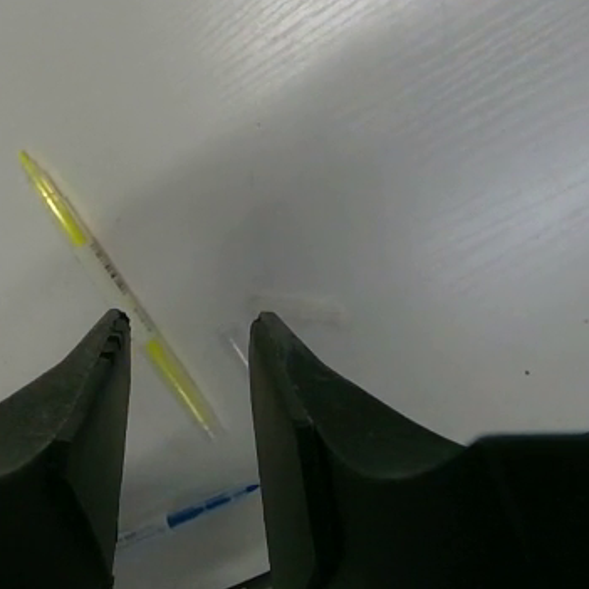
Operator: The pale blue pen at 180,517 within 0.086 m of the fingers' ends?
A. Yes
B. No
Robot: B
